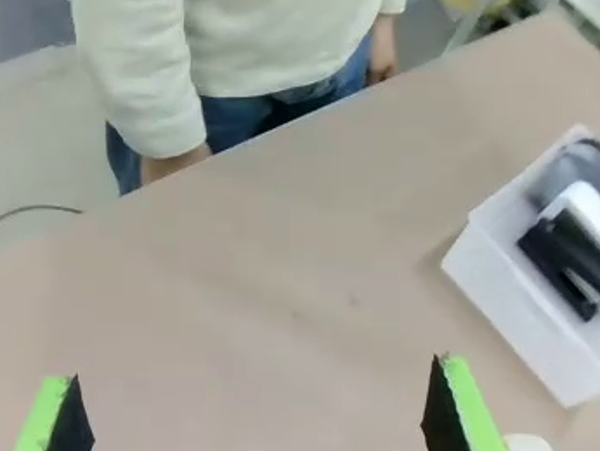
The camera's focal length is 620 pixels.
Of point <18, 137> and point <293, 210>, which sits deeper in the scene?
point <18, 137>
Assess if point <455, 326> is at a larger distance from the camera than point <451, 186>.
No
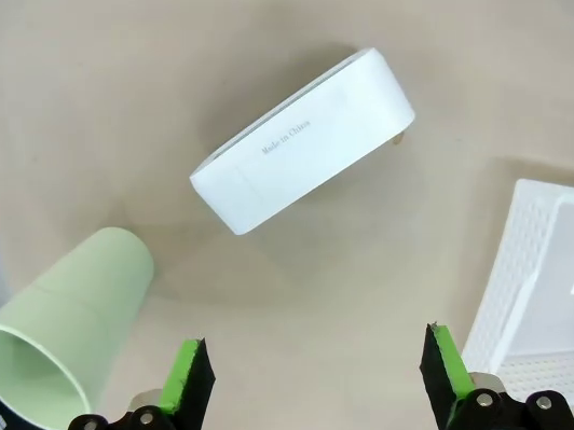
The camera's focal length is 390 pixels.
Of point <303, 199> and point <301, 189>, which sits deeper in the scene?
point <303, 199>
